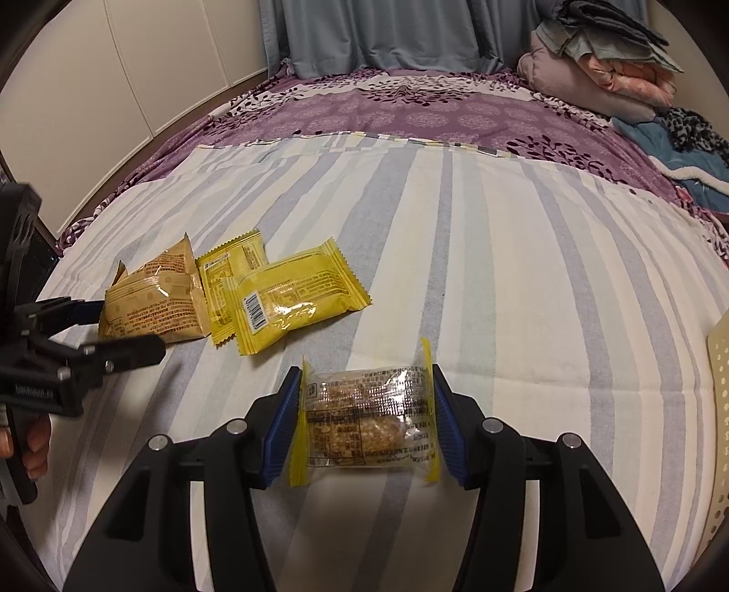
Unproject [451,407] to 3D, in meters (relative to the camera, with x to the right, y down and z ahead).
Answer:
(0.029, 0.035, 0.085)

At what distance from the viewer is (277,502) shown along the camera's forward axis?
0.321ft

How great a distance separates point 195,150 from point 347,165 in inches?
22.97

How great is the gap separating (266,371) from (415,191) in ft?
0.62

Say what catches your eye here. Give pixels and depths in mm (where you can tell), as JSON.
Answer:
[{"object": "striped sheet", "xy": [524, 283], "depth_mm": 154}, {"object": "clear granola packet", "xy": [364, 417]}]

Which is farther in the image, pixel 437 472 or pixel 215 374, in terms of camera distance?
pixel 215 374

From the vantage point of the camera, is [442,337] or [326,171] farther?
[326,171]

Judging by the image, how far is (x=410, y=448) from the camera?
9.6 cm

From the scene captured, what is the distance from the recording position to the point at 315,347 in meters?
0.14

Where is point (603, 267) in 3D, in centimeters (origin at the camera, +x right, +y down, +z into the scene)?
(18.0, -2.4, 15.3)

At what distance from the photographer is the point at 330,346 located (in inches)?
5.66

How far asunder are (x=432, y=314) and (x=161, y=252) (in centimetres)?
26.8

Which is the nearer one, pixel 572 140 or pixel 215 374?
pixel 215 374

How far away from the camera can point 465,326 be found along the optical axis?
0.465 feet

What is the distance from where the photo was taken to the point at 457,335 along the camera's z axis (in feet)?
0.46

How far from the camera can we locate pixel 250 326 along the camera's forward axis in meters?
0.14

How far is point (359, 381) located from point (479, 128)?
0.60m

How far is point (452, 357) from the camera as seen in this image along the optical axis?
132 millimetres
